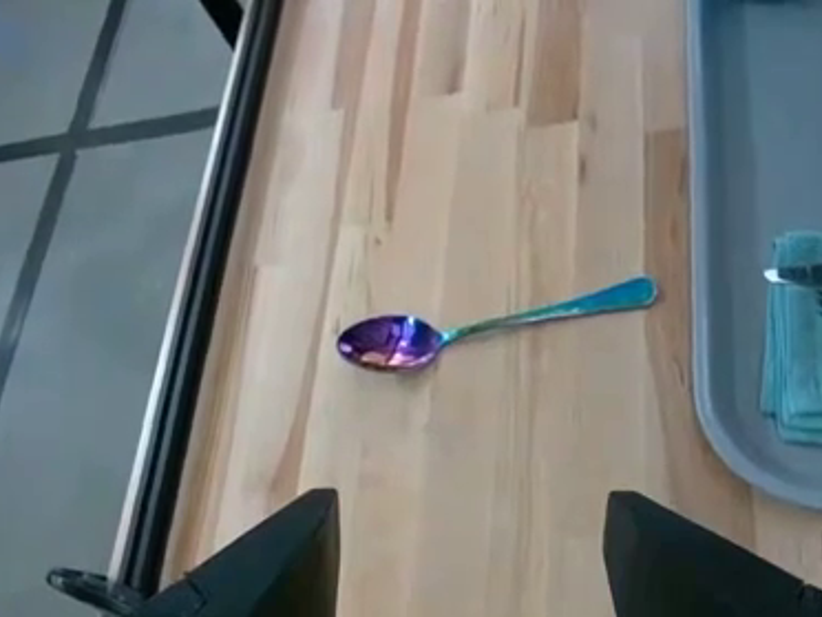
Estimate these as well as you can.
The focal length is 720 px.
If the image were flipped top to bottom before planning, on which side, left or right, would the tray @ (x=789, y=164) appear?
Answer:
right
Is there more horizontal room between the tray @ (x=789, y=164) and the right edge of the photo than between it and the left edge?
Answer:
no
